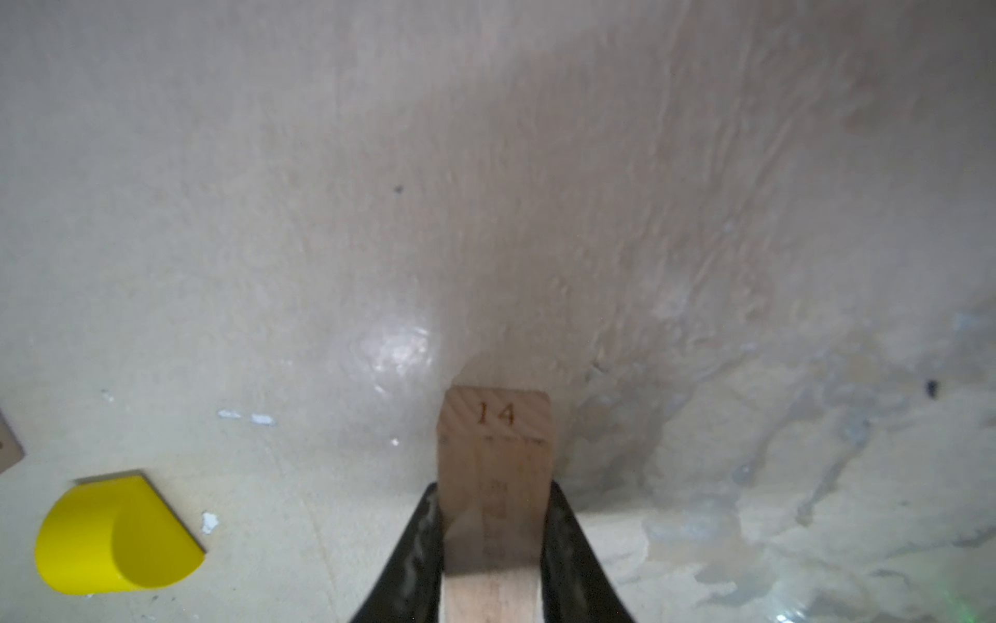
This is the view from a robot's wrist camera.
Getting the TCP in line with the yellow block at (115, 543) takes 105 mm left and 13 mm down.
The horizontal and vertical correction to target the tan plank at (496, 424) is 2 mm right and 33 mm up.
